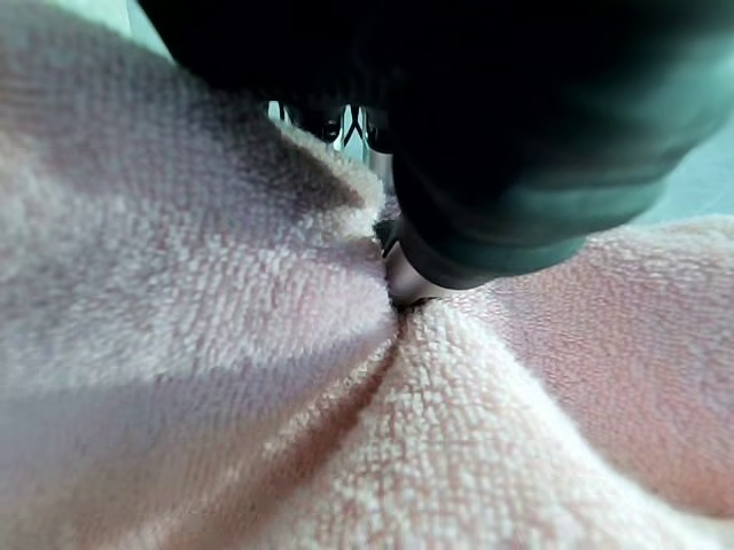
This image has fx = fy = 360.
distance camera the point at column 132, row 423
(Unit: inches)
3.3 inches
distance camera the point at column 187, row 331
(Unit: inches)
3.2 inches
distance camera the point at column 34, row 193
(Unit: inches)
2.4 inches
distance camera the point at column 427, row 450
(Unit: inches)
2.9 inches
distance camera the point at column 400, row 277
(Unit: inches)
3.2 inches
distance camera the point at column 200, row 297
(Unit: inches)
3.2 inches
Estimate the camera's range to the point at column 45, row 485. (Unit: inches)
3.1 inches
